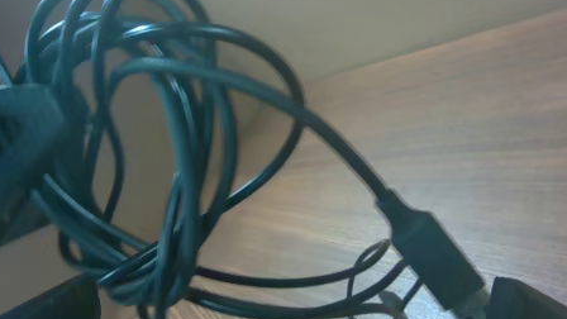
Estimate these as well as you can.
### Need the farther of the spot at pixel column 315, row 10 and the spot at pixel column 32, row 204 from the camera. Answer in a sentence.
When the spot at pixel column 315, row 10 and the spot at pixel column 32, row 204 are compared by camera distance, the farther is the spot at pixel column 315, row 10.

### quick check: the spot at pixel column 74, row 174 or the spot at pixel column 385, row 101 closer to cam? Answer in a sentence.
Of the spot at pixel column 74, row 174 and the spot at pixel column 385, row 101, the shallower in depth is the spot at pixel column 74, row 174.

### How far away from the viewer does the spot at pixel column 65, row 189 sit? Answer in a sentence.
The depth of the spot at pixel column 65, row 189 is 14.7 cm.

